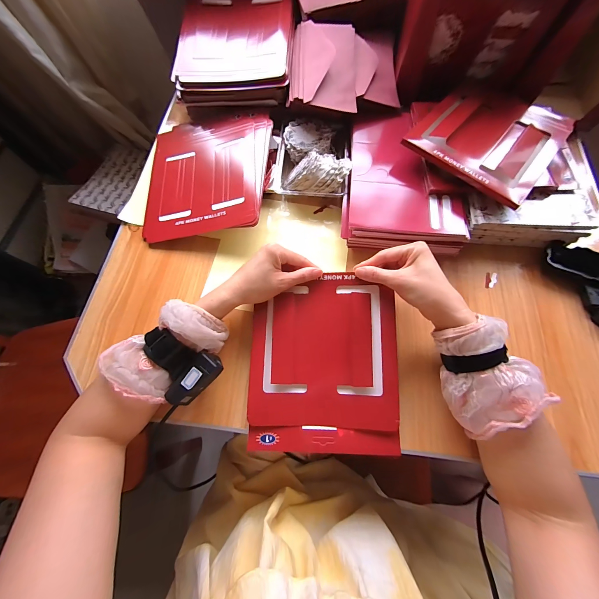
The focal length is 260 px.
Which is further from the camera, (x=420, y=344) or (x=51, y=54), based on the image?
(x=51, y=54)

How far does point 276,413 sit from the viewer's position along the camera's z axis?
1.112 feet

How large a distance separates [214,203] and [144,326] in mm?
226

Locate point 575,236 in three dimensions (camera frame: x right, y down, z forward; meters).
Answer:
(0.433, -0.099, 0.409)

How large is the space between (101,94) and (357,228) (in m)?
0.804

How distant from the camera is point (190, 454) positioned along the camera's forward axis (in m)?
0.949

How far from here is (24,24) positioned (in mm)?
553

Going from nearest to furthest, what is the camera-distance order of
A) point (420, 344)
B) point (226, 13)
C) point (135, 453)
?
point (420, 344), point (226, 13), point (135, 453)

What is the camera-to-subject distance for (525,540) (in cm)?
26.9

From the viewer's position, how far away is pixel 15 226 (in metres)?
0.865

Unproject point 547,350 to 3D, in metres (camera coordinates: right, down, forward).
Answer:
(0.361, 0.074, 0.379)

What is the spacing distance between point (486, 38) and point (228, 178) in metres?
0.476

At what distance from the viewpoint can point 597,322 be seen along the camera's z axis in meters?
0.395

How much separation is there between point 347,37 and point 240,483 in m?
0.787

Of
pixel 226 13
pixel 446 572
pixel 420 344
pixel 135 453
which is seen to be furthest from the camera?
pixel 135 453

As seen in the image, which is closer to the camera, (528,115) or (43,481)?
(43,481)

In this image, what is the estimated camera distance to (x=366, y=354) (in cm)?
34.5

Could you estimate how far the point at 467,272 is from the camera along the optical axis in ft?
1.396

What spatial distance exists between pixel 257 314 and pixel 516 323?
1.283 feet

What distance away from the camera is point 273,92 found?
1.577ft

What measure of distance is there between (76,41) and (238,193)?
655 millimetres

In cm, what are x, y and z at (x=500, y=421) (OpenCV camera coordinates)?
(21.3, 13.0, 27.6)

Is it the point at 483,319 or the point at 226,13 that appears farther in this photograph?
the point at 226,13
